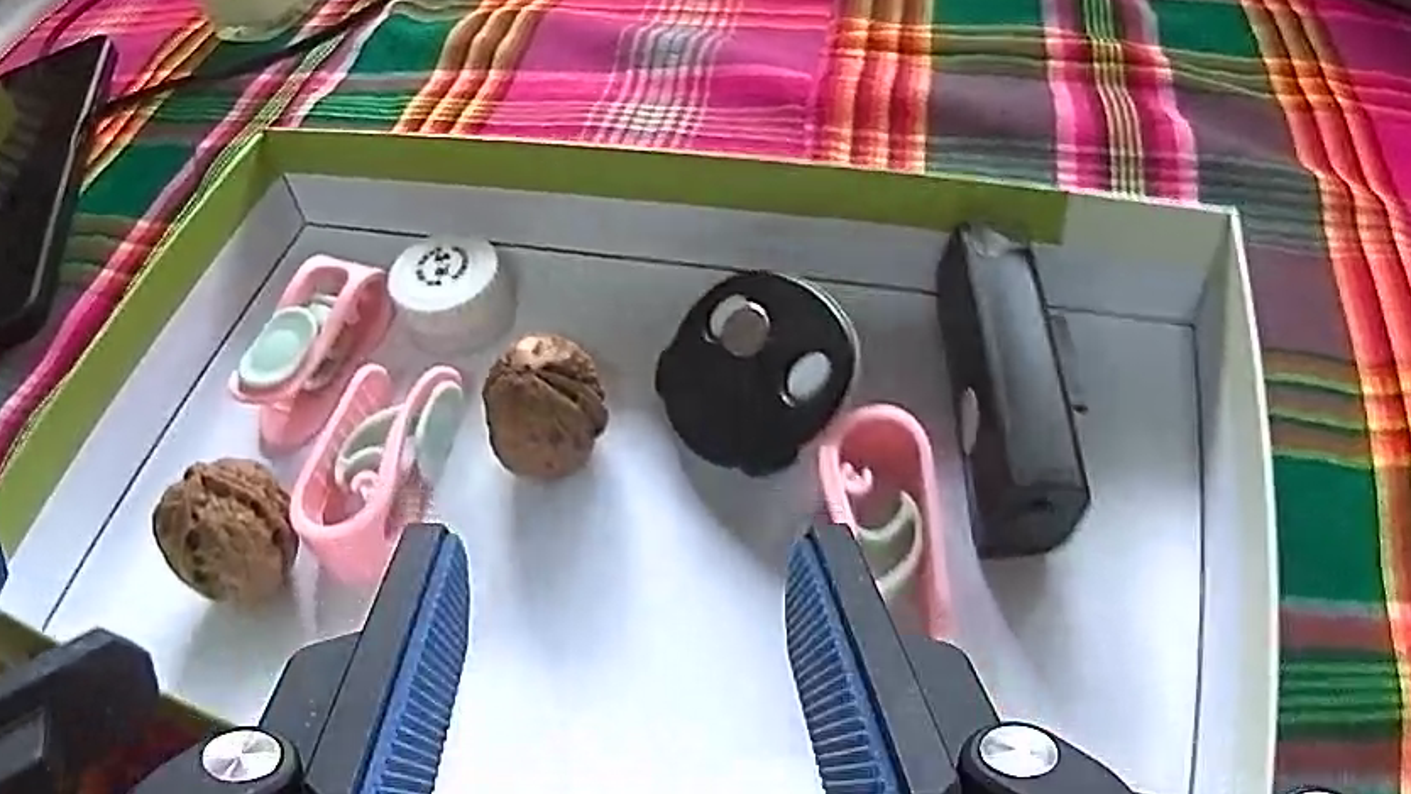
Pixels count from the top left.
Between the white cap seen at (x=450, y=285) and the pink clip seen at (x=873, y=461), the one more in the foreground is the pink clip.
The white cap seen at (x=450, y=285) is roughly 27 millimetres across.
